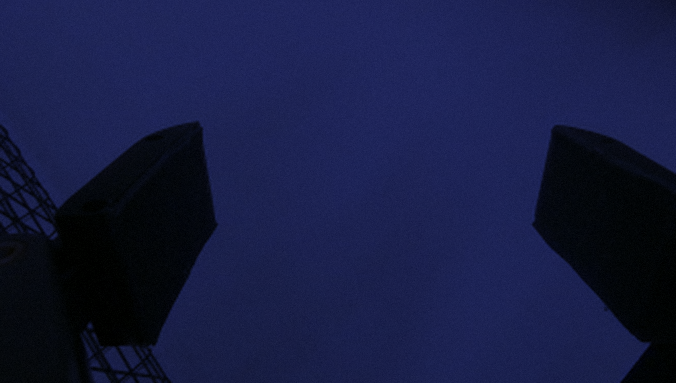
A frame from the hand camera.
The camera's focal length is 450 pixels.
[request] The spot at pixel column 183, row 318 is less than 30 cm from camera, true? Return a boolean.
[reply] True
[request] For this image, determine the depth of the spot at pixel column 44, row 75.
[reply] Approx. 21.0 cm
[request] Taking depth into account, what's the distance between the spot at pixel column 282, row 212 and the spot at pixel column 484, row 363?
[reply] Approx. 9.6 cm
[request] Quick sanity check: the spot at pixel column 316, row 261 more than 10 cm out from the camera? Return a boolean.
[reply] True
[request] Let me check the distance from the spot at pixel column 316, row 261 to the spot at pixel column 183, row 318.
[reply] Approx. 5.3 cm
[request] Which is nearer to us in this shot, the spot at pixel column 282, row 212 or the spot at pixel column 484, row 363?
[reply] The spot at pixel column 484, row 363
